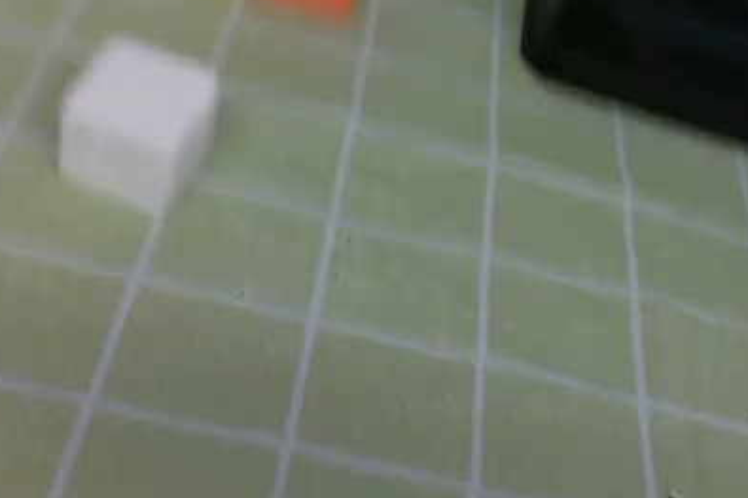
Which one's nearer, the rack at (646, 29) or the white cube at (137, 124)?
white cube

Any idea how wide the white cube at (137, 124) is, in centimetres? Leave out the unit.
4.4

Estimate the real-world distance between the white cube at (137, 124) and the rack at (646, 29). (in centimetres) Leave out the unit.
20.1

